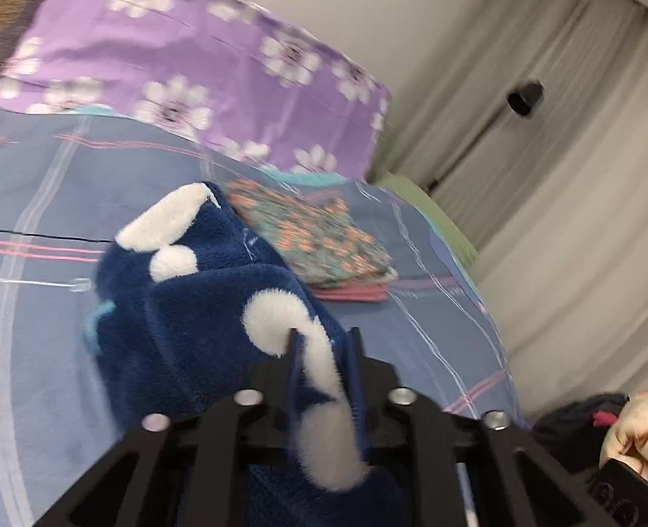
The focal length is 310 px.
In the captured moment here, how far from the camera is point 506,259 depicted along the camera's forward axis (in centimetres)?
108.0

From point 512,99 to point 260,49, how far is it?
981 mm

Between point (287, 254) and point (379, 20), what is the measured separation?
134.1 centimetres

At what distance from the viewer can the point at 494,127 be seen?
3.703 feet

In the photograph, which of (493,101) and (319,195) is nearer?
(319,195)

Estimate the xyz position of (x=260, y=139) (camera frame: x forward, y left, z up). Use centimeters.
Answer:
(100.0, 22.4, 43.1)

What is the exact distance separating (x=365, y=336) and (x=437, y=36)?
1.68m

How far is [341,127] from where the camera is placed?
1.21m

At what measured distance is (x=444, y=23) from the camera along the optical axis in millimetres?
1222

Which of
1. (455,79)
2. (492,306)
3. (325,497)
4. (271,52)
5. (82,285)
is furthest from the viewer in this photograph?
(455,79)

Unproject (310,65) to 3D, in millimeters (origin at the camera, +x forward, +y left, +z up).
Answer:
(1017, 55, 766)

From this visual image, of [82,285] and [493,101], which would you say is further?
[493,101]

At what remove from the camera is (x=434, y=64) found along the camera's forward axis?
1336mm

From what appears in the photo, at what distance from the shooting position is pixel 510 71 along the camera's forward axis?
1.05 metres

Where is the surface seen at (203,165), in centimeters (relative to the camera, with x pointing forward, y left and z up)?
(61.1, 26.2, 21.2)

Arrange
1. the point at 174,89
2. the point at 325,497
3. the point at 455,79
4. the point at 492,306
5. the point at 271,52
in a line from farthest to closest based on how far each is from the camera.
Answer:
1. the point at 455,79
2. the point at 492,306
3. the point at 271,52
4. the point at 174,89
5. the point at 325,497

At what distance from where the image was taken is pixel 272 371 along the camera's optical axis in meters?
0.09

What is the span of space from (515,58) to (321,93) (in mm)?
977

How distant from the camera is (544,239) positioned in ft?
3.13

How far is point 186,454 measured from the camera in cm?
6.3

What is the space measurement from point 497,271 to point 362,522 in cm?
123.5

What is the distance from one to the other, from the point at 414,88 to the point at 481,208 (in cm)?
77.5
